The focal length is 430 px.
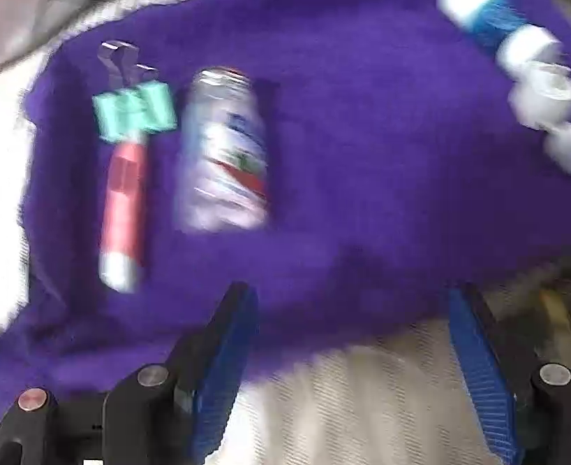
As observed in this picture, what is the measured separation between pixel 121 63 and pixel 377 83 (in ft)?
0.49

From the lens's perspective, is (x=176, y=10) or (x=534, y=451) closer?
(x=534, y=451)

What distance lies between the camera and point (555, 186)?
0.20 metres

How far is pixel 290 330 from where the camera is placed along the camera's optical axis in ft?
0.51

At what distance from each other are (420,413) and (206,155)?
14.8cm

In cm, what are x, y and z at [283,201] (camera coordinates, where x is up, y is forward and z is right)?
(1.5, 21.0, -0.1)

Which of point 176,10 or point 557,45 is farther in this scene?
point 176,10

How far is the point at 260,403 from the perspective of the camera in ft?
0.58

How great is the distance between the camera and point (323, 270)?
0.635ft

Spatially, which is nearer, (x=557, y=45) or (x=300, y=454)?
(x=300, y=454)

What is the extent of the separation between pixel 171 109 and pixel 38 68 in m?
0.16

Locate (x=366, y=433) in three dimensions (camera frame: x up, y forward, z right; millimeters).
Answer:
(-86, 167, 31)

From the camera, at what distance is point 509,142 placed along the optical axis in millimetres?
211

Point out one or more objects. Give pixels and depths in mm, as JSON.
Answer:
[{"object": "purple towel", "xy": [361, 131], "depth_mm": 223}]

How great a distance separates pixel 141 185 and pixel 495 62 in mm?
225

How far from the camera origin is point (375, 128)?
22.3cm

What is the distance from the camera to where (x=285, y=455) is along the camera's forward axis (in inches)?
6.57

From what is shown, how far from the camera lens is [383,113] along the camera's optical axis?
22.6cm
